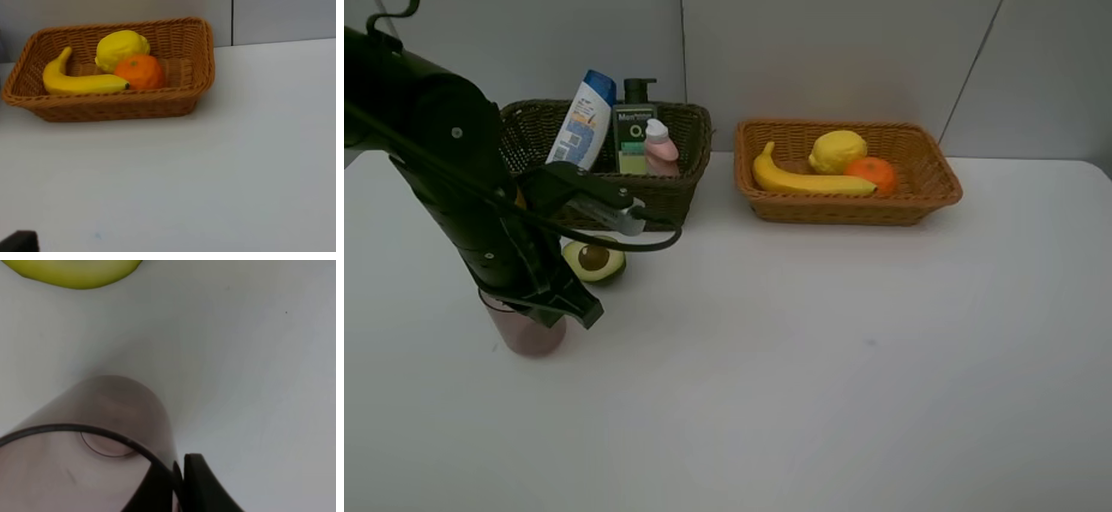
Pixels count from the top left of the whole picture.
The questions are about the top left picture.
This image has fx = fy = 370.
Please, the length of the orange-tan basket @ (112, 109)?
(A) 155 mm
(B) 299 mm
Answer:
(B)
From this vantage point, how far off is the orange-tan basket @ (112, 109)?
(A) 165 mm
(B) 537 mm
(C) 968 mm
(D) 298 mm
Answer:
(B)
How far away from the viewer does the banana @ (81, 83) sit?
(A) 273 mm
(B) 137 mm
(C) 540 mm
(D) 69 mm
Answer:
(C)
